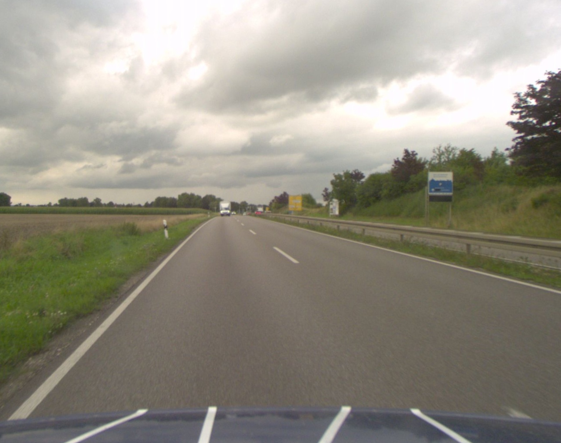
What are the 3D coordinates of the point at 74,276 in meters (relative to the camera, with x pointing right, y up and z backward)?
(-5.41, -1.45, -9.56)

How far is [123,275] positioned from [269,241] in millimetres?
10284

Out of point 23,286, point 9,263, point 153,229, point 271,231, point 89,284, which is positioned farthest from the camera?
point 153,229

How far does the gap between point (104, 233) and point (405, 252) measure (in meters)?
14.1

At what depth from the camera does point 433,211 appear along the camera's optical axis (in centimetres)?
5025

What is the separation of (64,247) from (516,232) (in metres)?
29.1

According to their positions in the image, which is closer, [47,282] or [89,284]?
[89,284]

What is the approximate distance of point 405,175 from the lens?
6676cm

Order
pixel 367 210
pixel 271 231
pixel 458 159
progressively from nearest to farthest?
pixel 271 231 < pixel 458 159 < pixel 367 210

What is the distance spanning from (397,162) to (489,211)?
94.7ft

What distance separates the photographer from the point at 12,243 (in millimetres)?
11637

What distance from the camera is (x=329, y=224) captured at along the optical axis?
2443 cm

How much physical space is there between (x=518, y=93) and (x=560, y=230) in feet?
31.2

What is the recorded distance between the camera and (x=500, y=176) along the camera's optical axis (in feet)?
172

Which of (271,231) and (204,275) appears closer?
(204,275)

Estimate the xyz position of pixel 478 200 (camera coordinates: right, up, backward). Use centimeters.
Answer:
(1923, 216, -4385)

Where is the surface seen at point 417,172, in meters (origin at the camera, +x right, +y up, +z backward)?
(20.27, 7.67, -65.76)

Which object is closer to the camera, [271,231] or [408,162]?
[271,231]

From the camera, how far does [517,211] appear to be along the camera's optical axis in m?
36.1

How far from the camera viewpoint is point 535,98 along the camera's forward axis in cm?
3032

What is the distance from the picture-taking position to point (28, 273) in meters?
9.23

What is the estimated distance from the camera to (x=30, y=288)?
8.21 metres

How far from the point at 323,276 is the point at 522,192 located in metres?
36.7
